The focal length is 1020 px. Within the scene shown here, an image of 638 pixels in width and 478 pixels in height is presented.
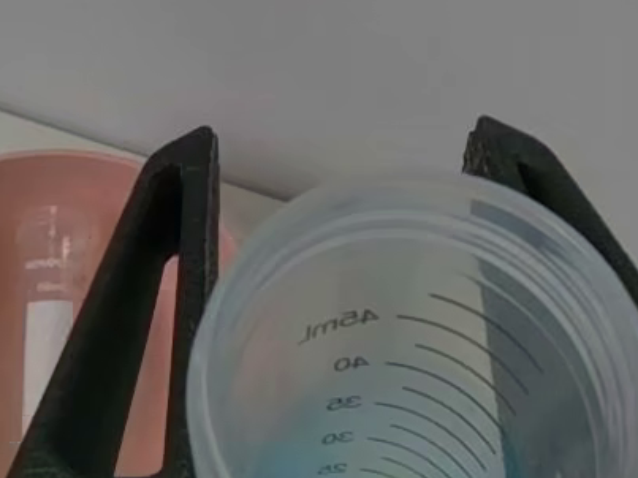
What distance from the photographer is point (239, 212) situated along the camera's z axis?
0.467 m

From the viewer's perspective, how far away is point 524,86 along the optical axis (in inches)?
15.04

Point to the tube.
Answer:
(425, 424)

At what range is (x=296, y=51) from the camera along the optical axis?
400mm

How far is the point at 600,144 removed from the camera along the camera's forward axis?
39.4 centimetres

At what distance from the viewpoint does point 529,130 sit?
15.69 inches

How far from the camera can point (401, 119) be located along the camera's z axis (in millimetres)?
413

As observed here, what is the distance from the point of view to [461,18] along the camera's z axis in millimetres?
366
